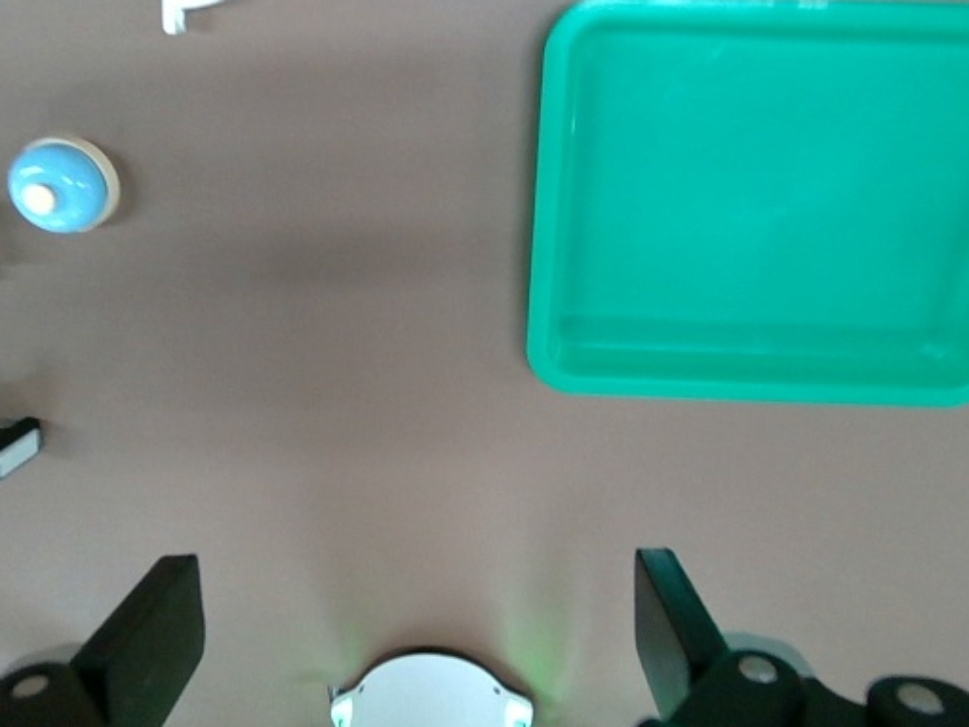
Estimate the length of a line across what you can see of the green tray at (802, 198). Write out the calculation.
Physical size ≈ 26.6 cm
Opposite edges: (795, 401), (807, 0)
Apparent size = √((807 - 795)² + (401 - 0)²) = 401 px
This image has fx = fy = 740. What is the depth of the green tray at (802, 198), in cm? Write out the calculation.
Distance from the camera = focal length × physical size / apparent size = 740 × 26.6 / 401 = 49.1 cm
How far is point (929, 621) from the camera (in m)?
0.634
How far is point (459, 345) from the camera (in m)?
0.541
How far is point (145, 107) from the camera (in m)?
0.479
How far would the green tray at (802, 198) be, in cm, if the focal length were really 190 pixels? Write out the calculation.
Distance from the camera = focal length × physical size / apparent size = 190 × 26.6 / 401 = 12.6 cm
